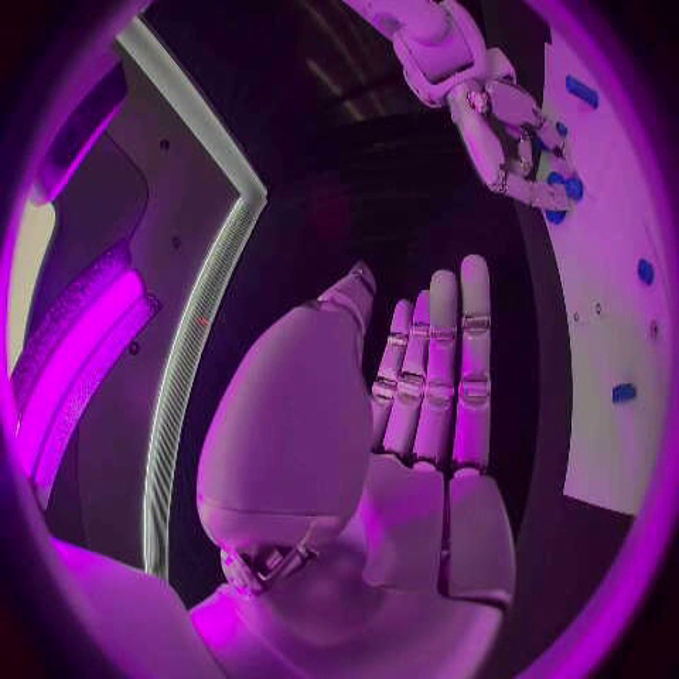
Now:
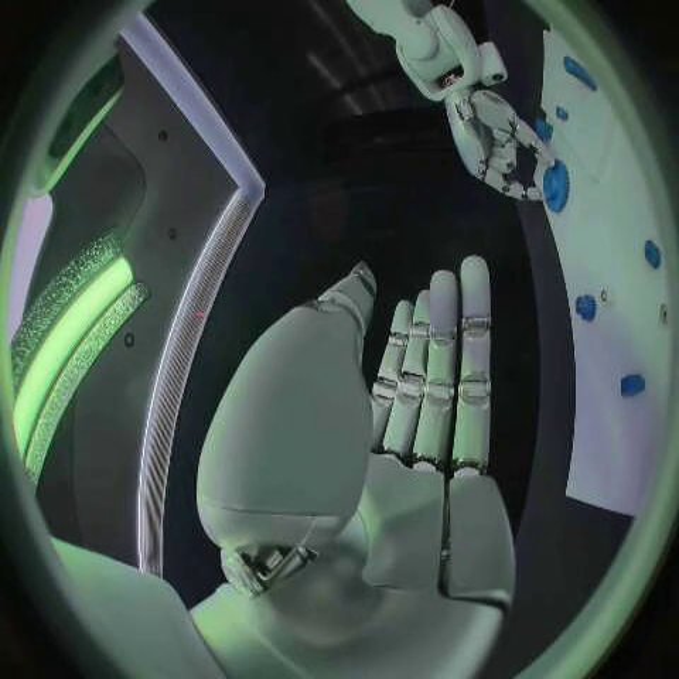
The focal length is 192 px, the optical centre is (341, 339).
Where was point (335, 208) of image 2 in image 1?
[337, 214]
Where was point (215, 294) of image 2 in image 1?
[219, 301]
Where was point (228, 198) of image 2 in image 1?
[230, 206]
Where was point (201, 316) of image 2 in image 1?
[205, 323]
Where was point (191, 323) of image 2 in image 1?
[196, 330]
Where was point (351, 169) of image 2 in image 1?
[352, 174]
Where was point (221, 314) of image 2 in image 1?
[225, 321]
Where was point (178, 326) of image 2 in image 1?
[183, 333]
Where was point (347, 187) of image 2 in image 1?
[348, 192]
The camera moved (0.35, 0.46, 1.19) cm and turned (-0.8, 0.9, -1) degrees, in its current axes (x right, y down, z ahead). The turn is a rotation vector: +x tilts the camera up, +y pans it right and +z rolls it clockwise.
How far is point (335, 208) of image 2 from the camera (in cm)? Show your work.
Same point in image 1: (337, 214)
Lens distortion: too large to triangulate
Depth ≈ 99.5 cm
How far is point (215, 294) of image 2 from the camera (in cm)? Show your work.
Same point in image 1: (219, 301)
Lens distortion: too large to triangulate
Depth ≈ 120.3 cm
